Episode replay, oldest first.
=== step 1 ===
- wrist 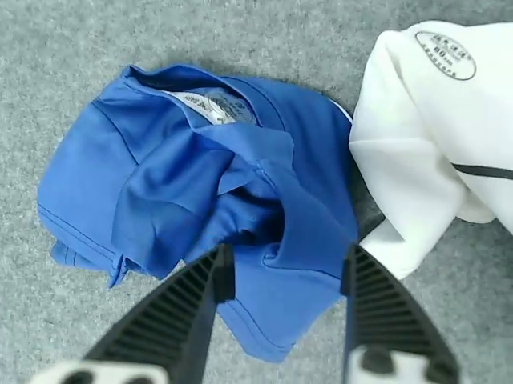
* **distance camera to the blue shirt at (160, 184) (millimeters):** 209
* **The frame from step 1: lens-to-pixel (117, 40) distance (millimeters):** 273
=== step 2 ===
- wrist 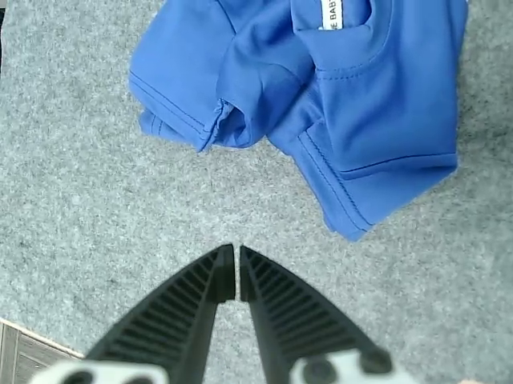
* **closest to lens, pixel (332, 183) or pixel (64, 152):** pixel (332, 183)
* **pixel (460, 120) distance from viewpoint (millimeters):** 222
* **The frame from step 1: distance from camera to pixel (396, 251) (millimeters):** 195
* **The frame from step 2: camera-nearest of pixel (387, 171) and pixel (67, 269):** pixel (387, 171)
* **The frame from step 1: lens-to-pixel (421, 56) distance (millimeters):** 170
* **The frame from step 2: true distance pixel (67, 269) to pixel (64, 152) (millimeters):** 107
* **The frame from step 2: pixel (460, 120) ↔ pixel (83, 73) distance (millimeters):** 294
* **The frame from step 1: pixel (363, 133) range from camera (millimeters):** 191
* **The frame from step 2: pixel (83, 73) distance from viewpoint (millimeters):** 313
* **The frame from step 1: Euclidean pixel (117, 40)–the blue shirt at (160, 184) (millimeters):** 136
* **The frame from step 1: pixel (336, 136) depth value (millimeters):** 212
